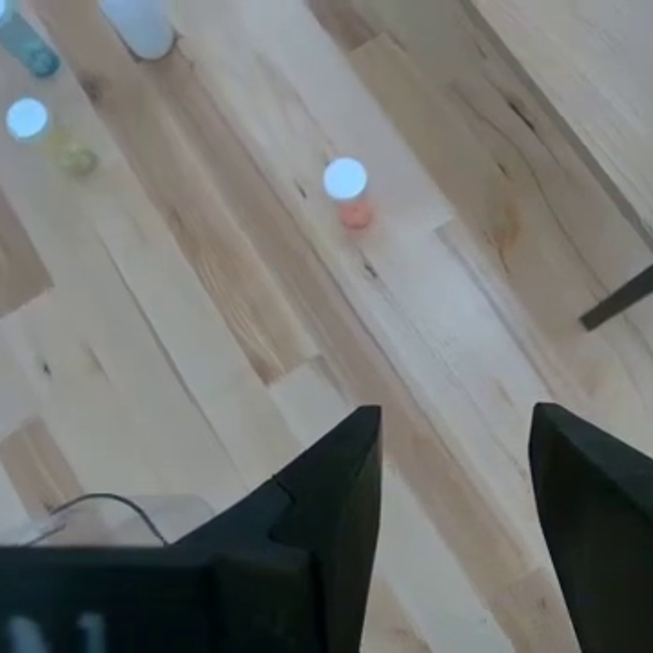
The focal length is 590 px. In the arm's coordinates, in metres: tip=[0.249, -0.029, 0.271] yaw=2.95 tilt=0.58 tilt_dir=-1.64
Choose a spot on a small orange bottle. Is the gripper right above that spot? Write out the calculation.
Small orange bottle: at (345, 175)
Spot straight below the gripper: (452, 452)
Offset right in the picture ≈ -0.062 m
Offset up in the picture ≈ 0.162 m
Picture right, in the arm's axes = (cos(yaw), sin(yaw)) = (cos(2.95), sin(2.95)) = (-0.982, 0.190)
Picture up, in the arm's axes = (-sin(yaw), cos(yaw)) = (-0.190, -0.982)
Move = offset right × picture right + offset up × picture up = -0.062 × (-0.982, 0.190) + 0.162 × (-0.190, -0.982) = (0.030, -0.171) m
Target = tip + move = (0.249, -0.029) + (0.030, -0.171) = (0.279, -0.200) m
Length of the move = √(0.030² + (-0.171)²) = 0.174 m
Lined up (within 0.02 m)? 0.174 ≥ 0.02, so no
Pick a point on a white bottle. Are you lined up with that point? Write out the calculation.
White bottle: at (151, 42)
Spot straight below the gripper: (452, 452)
Offset right in the picture ≈ -0.213 m
Offset up in the picture ≈ 0.290 m
Picture right, in the arm's axes = (cos(yaw), sin(yaw)) = (cos(2.95), sin(2.95)) = (-0.982, 0.190)
Picture up, in the arm's axes = (-sin(yaw), cos(yaw)) = (-0.190, -0.982)
Move = offset right × picture right + offset up × picture up = -0.213 × (-0.982, 0.190) + 0.290 × (-0.190, -0.982) = (0.154, -0.325) m
Target = tip + move = (0.249, -0.029) + (0.154, -0.325) = (0.403, -0.354) m
Length of the move = √(0.154² + (-0.325)²) = 0.360 m
Lined up (within 0.02 m)? 0.360 ≥ 0.02, so no
